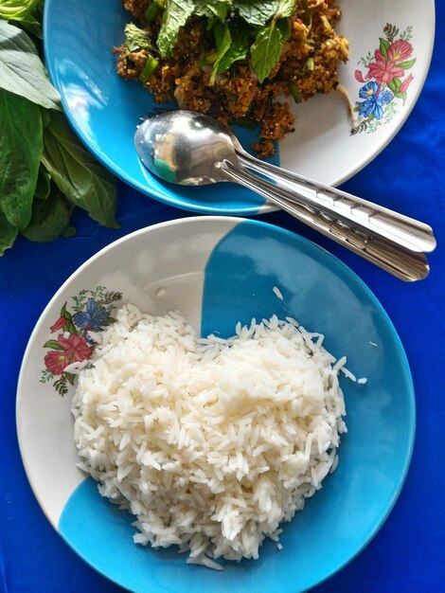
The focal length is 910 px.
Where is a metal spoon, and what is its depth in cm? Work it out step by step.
Location: (291, 193)
Endpoints: (140, 125), (424, 256)
Span in the image = sqrt((424 - 140)^2 + (256 - 125)^2) = 313 px
Actual span ≈ 18.8 cm
Depth = focal length * actual span / span in the image = 910 * 18.8 / 313 = 54.7 cm
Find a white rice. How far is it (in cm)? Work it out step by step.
Location: (207, 428)
Endpoints: (73, 413), (338, 441)
Span in the image = sqrt((338 - 73)^2 + (441 - 413)^2) = 266 px
Actual span ≈ 15.8 cm
Depth = focal length * actual span / span in the image = 910 * 15.8 / 266 = 54.1 cm
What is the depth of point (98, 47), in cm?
57.1
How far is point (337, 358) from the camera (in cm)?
56.7
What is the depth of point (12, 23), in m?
0.556
